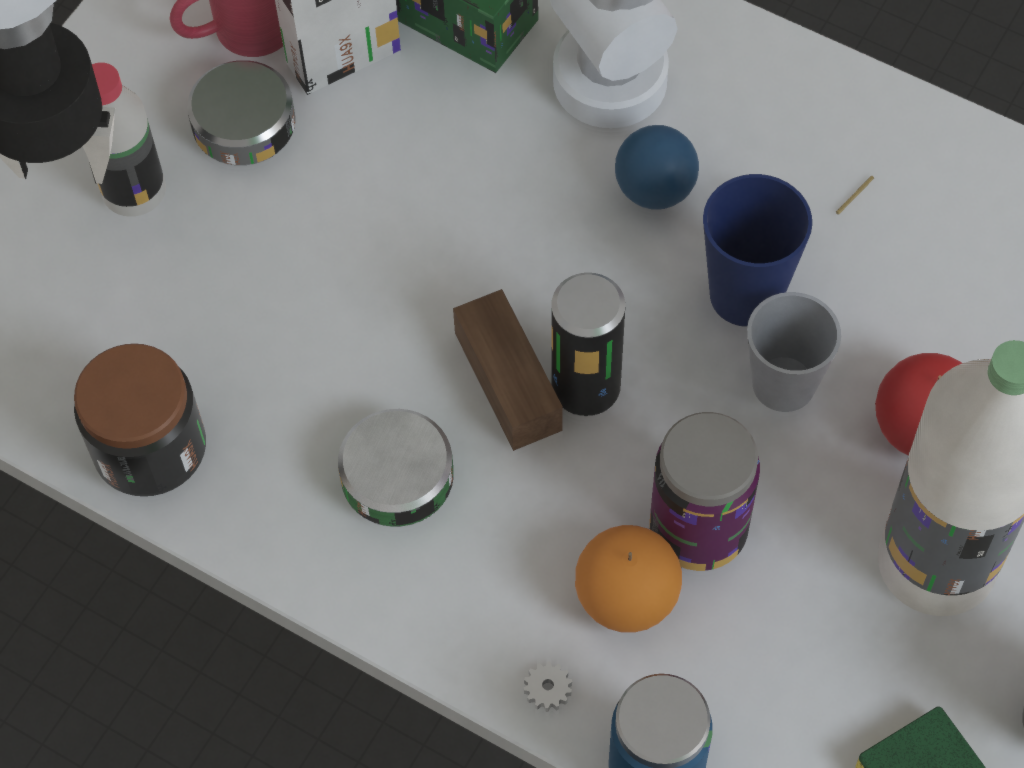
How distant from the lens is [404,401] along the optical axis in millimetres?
1687

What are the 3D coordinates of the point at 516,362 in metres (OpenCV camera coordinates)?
(0.003, -0.016, 1.655)

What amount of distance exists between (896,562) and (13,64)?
698 mm

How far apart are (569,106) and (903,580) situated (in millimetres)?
486

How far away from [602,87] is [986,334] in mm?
364

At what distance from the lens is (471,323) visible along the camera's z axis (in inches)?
65.80

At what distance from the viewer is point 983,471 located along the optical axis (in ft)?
4.559

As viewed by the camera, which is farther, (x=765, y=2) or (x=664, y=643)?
(x=765, y=2)

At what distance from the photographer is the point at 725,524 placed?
1543 mm

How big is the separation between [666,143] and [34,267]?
20.08 inches

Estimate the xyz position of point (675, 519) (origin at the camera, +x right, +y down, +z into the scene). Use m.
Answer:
(0.115, 0.095, 1.548)

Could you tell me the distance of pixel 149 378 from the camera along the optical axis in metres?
1.593

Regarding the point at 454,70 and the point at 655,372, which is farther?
the point at 454,70

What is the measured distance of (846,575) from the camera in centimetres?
161.4

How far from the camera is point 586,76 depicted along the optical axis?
1780 millimetres

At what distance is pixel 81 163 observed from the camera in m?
1.792

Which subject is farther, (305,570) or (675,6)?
(675,6)
